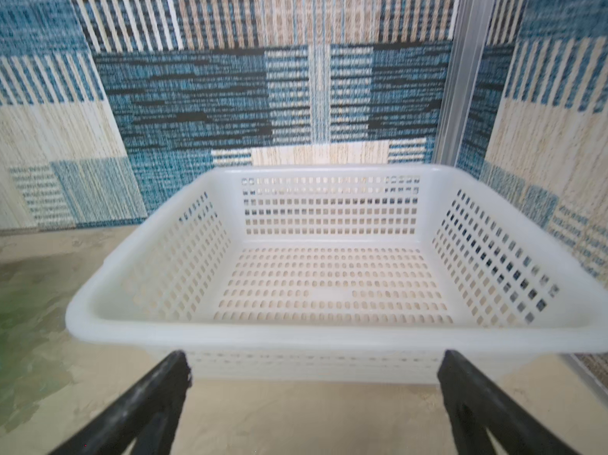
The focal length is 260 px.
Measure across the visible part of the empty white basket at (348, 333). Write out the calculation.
True size ≈ 34.7 cm
Edges: (99, 269), (591, 277)
Apparent size = √((591 - 99)² + (277 - 269)²) = 492 px
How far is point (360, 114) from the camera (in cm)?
45.5
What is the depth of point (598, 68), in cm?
23.9
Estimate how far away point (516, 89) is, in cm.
32.9
